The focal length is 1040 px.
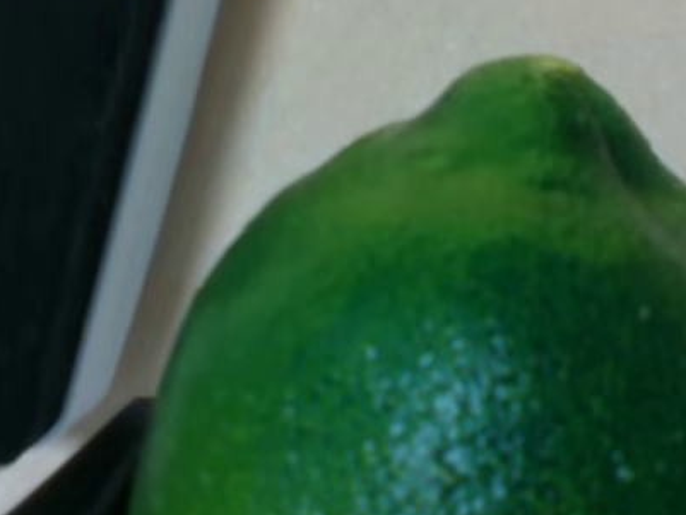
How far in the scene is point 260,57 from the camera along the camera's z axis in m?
0.18

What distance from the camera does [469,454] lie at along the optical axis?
0.07 meters

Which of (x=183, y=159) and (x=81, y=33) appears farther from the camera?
(x=183, y=159)

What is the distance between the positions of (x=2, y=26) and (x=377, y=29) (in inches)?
2.38

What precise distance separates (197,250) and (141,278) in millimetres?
11

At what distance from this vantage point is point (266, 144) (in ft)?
0.62

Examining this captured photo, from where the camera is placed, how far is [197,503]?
0.253 ft

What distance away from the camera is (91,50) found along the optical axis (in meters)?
0.17

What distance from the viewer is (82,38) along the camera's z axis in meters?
0.17

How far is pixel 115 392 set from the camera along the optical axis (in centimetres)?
20.9

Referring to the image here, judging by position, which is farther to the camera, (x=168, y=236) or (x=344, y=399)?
(x=168, y=236)

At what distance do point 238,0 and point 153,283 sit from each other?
55 mm

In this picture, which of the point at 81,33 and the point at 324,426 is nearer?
the point at 324,426

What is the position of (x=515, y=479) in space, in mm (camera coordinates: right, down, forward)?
(11, 14, 68)

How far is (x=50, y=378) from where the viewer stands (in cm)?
18.5

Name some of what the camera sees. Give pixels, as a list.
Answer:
- green fruit (502,377)

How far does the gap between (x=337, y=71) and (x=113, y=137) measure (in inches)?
1.57

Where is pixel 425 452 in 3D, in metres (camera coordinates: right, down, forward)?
(0.005, 0.013, 0.069)
